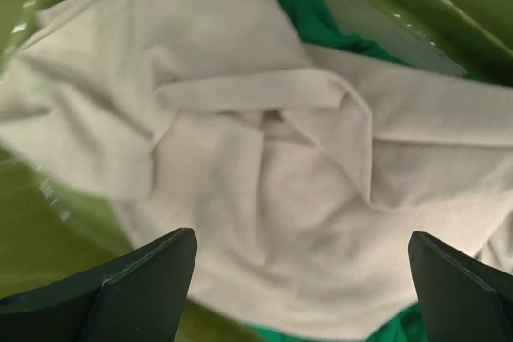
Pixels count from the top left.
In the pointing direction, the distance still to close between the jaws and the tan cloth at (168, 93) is 6.8 cm.
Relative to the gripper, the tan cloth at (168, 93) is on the left.
